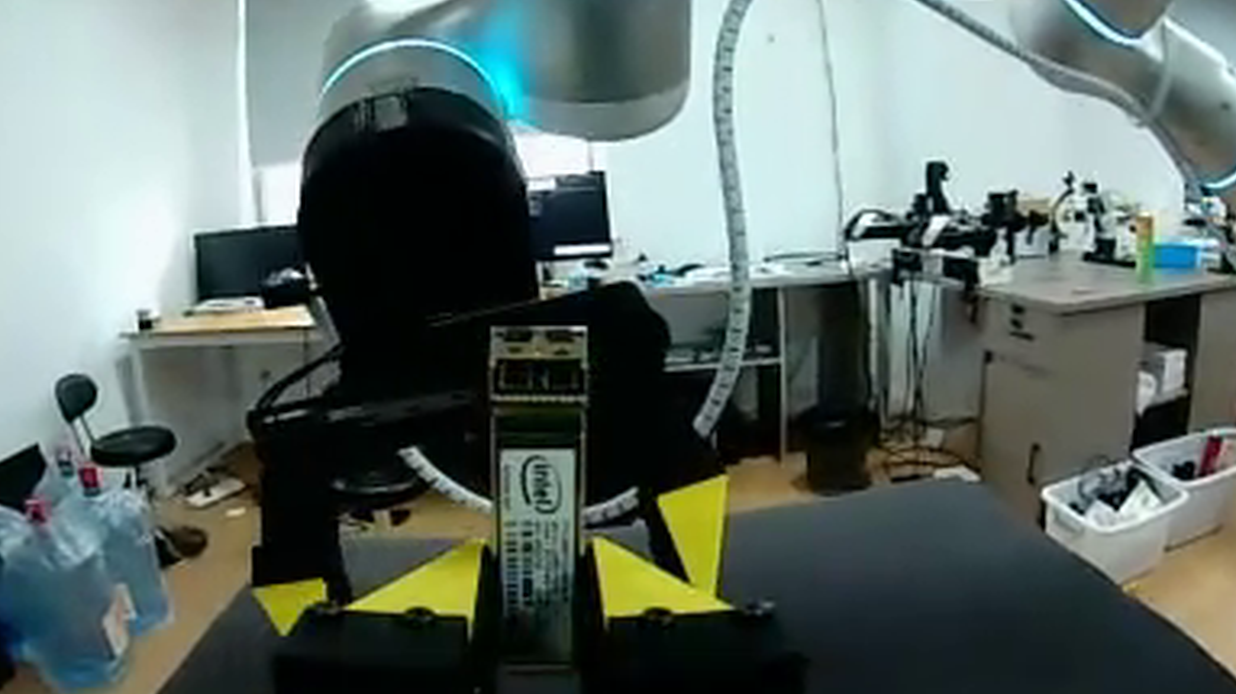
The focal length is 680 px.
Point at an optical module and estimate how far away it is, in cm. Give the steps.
Location: (537, 421)
Opposite edges: (495, 495), (582, 495)
Size in the image = 582 - 495 = 87 px
Physical size: about 1.5 cm
Depth = focal length * physical size / size in the image = 680 * 1.5 / 87 = 11.7 cm
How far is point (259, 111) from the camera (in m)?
3.02
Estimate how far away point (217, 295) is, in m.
3.00
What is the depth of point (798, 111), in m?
2.81
